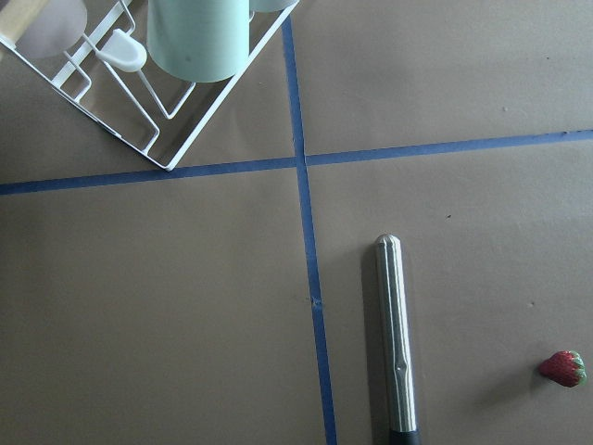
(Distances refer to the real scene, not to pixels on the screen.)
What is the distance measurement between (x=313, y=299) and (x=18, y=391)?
0.271 metres

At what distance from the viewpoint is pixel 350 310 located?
15.70 inches

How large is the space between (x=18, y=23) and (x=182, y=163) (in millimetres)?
184

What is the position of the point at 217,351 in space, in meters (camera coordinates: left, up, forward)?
(0.072, -0.114, 0.389)

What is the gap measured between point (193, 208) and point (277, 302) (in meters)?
0.116

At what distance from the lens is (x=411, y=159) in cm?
41.3

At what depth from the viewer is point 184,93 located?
0.400m

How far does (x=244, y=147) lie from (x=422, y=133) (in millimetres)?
171

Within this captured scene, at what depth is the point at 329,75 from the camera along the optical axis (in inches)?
16.30

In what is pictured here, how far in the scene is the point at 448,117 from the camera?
0.418 m

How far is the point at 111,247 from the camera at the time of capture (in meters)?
0.390

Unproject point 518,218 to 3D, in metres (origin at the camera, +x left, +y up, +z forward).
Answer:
(-0.213, 0.007, 0.415)

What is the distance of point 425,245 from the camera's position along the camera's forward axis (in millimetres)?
408

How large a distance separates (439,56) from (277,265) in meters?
0.258

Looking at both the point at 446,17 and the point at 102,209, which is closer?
the point at 102,209

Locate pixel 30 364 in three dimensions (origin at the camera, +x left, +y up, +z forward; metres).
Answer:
(0.235, -0.123, 0.377)

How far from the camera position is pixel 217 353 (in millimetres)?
389

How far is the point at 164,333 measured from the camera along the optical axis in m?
0.387

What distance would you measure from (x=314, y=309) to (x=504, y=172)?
0.226m

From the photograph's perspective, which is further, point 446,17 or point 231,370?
point 446,17
